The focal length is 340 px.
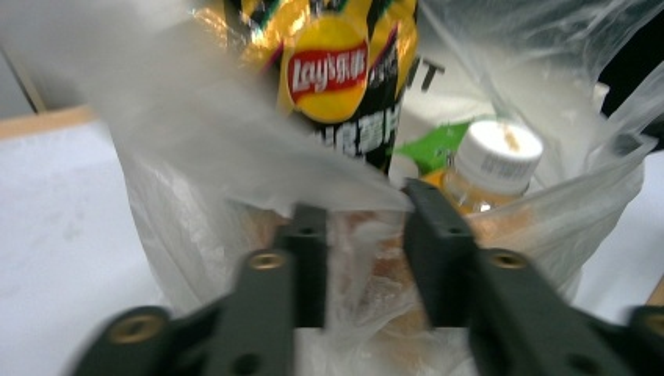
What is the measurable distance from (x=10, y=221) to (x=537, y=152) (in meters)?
0.38

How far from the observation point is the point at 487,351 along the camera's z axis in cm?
6.4

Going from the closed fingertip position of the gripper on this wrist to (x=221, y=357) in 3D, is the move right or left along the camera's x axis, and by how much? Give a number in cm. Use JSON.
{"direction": "left", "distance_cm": 2.5}

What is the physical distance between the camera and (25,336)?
0.709 feet

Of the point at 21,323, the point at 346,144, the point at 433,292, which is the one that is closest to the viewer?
the point at 433,292

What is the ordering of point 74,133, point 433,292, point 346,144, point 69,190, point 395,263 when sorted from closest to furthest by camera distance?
point 433,292 → point 395,263 → point 346,144 → point 69,190 → point 74,133

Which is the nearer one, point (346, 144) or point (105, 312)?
point (346, 144)

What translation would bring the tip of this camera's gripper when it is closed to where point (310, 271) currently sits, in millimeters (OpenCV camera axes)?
(-15, 12, -33)

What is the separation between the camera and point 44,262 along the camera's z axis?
25.7 centimetres

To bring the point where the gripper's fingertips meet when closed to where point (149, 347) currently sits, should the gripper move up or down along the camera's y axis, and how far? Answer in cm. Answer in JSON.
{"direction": "down", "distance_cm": 1.7}

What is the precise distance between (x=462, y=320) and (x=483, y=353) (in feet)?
0.05

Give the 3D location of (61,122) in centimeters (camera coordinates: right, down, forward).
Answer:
(-32.7, -7.9, 40.8)

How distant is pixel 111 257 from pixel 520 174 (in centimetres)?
28.7

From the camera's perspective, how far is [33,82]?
1155 millimetres

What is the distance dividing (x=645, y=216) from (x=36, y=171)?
24.73 inches

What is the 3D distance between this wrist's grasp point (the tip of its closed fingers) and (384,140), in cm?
10.4

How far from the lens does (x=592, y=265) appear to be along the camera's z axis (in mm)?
301

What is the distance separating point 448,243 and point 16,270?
12.47 inches

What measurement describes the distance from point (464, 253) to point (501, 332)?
2.2cm

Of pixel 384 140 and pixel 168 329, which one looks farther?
pixel 384 140

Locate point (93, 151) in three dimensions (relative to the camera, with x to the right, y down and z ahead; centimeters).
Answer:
(-25.9, -4.0, 36.5)

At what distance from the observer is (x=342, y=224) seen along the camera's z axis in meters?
0.10

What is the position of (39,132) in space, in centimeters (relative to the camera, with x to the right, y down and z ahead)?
(-33.4, -6.4, 38.4)

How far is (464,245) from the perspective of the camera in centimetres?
7.5

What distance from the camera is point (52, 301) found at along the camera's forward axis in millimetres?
235

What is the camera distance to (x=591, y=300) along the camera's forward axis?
273 mm

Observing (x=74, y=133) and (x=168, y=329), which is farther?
(x=74, y=133)
